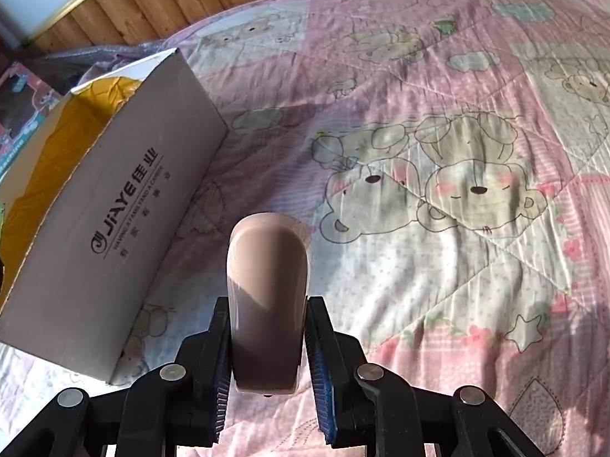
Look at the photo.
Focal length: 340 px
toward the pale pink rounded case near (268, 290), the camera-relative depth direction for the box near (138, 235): closer
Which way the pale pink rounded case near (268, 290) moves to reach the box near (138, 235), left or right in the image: left.
